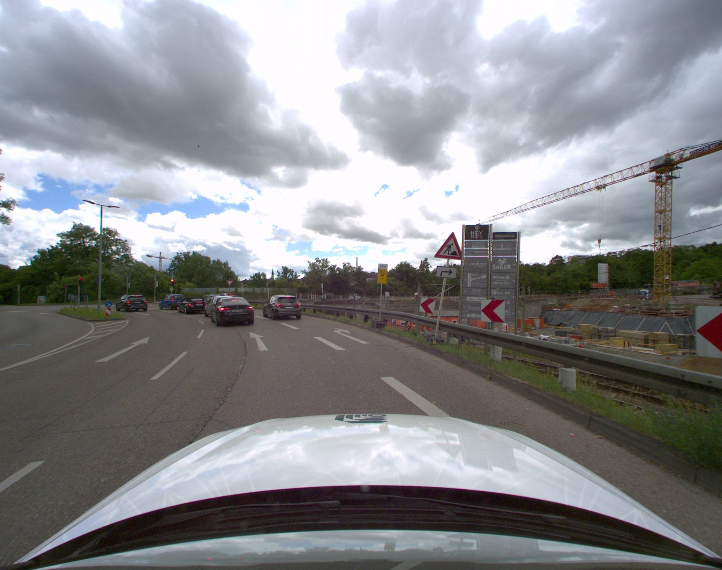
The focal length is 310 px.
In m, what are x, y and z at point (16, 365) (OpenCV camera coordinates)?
(-8.19, 1.90, 7.28)

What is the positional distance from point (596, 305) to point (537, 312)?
38.4 feet

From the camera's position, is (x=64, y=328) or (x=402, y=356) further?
(x=64, y=328)

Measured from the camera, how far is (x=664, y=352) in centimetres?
3575

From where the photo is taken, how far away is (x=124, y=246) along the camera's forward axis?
2331 inches

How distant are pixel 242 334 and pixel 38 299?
64.5 m

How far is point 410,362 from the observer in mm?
6968

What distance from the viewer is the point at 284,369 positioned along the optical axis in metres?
6.36

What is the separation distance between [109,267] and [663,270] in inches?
4100

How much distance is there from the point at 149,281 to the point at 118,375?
5799 cm

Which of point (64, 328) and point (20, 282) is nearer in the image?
point (64, 328)

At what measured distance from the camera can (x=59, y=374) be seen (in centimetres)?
632

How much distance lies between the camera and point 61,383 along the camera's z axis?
560 cm

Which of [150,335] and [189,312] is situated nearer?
[150,335]

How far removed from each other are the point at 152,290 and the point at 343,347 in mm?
59031

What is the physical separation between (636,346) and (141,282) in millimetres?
76211

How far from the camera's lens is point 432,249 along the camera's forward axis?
8.90m

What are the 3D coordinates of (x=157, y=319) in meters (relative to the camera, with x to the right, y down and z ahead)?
(-14.16, 2.36, 21.60)

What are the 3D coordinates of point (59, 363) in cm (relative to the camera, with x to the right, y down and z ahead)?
(-728, 188, 743)

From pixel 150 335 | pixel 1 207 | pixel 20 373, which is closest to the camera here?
pixel 20 373

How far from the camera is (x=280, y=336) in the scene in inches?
463

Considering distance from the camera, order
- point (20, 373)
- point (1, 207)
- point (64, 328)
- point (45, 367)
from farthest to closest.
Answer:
1. point (64, 328)
2. point (1, 207)
3. point (45, 367)
4. point (20, 373)

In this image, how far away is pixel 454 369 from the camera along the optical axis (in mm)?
6727
